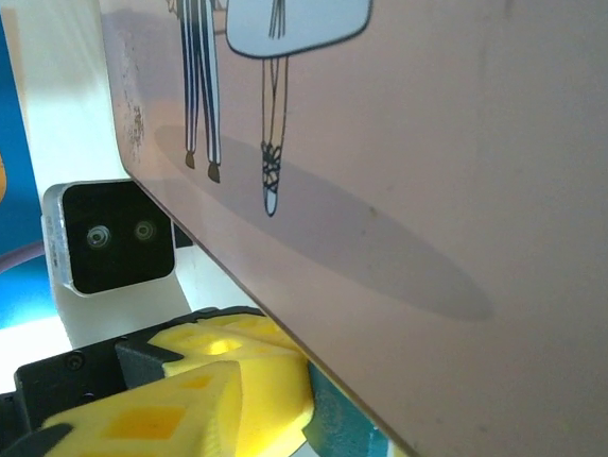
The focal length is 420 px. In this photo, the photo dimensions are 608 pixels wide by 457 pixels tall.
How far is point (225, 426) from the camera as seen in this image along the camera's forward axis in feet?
0.245

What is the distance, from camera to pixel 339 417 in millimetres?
99

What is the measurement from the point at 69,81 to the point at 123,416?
625 mm

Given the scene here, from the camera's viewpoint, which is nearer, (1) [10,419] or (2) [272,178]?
(2) [272,178]

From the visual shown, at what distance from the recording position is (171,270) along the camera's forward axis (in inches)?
6.85

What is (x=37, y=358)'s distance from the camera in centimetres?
59.4

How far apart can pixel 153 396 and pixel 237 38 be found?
0.065 meters

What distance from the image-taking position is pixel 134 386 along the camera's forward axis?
12.9 cm

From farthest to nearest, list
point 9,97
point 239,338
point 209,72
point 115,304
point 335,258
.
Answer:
point 9,97
point 115,304
point 239,338
point 209,72
point 335,258

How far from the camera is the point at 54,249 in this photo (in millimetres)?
157

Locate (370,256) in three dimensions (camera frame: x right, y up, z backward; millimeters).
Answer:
(9, -4, -55)

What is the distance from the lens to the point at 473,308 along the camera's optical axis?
0.044 m

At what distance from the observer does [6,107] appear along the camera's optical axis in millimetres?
535

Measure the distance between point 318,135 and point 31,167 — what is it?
0.625 m

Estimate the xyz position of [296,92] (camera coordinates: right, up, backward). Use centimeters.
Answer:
(-0.1, 2.1, -6.4)

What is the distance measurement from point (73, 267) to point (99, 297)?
16 millimetres

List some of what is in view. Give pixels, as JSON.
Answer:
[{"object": "box", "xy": [445, 164]}, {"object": "padlock", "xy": [346, 436]}]

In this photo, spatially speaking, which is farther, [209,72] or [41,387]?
[41,387]
